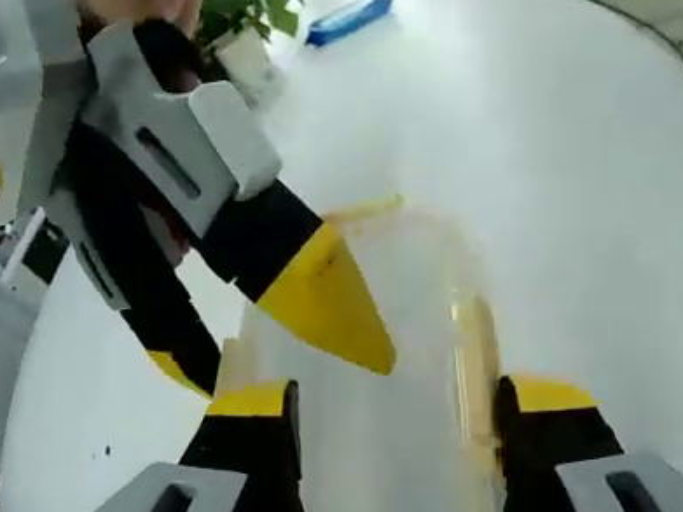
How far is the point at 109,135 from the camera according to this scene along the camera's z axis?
90mm

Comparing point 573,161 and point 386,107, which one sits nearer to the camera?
point 573,161

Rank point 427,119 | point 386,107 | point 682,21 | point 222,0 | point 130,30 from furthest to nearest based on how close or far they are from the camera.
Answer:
point 682,21
point 222,0
point 386,107
point 427,119
point 130,30

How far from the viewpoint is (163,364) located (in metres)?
0.147

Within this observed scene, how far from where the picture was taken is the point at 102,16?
80mm

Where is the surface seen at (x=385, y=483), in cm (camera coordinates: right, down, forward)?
(1.8, 11.9, 16.6)

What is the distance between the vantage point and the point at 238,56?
0.493m

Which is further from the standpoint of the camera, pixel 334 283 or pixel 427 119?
pixel 427 119

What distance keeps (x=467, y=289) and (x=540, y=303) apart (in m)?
0.044

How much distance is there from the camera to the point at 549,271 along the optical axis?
18.1 centimetres

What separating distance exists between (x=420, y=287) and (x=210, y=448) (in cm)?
16.8

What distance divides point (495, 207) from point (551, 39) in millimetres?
235

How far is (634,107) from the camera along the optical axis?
0.644 ft

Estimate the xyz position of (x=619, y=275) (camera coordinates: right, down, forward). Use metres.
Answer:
(0.145, 0.015, 0.156)

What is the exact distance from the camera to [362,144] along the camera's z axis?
0.343m

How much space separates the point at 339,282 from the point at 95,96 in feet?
0.301

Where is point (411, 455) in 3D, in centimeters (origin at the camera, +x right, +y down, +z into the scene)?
(3.2, 10.3, 16.9)

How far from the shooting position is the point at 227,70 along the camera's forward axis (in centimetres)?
50.1

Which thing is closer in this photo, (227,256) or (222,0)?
(227,256)

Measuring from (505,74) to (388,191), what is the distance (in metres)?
0.167

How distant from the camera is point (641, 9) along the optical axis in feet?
3.718

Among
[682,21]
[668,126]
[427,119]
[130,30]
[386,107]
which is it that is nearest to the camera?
[130,30]

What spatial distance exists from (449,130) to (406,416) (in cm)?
22.8
